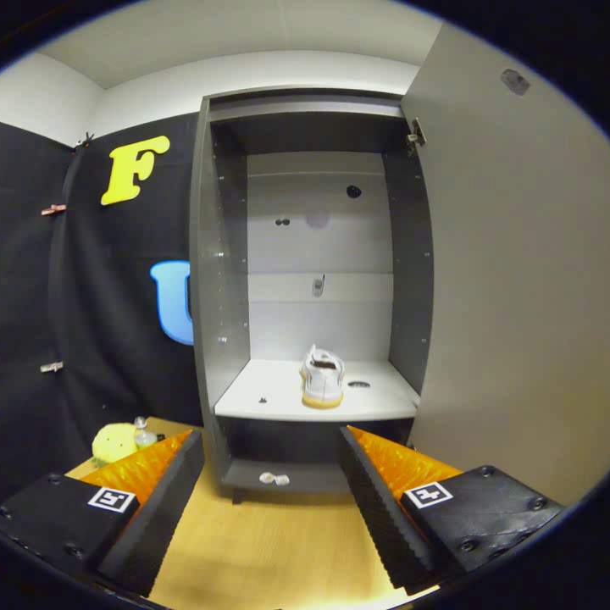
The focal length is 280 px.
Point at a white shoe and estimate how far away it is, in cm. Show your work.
Location: (323, 367)
Opposite edges: (302, 376), (343, 376)
Size in the image = 343 - 302 = 41 px
Real size ≈ 6.7 cm
Depth = focal length · real size / size in the image = 280 · 6.7 / 41 = 45.8 cm
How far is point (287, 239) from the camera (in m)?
0.64
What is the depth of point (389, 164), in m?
0.52
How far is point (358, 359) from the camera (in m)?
0.65
